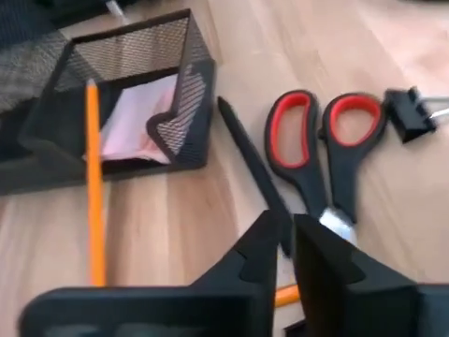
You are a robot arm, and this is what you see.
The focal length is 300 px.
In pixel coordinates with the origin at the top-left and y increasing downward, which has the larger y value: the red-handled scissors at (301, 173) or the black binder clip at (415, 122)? the red-handled scissors
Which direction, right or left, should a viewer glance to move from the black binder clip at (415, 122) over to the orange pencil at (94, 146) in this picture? left
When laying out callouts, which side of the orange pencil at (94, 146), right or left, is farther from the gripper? left
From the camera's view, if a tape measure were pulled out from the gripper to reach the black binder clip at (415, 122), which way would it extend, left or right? right
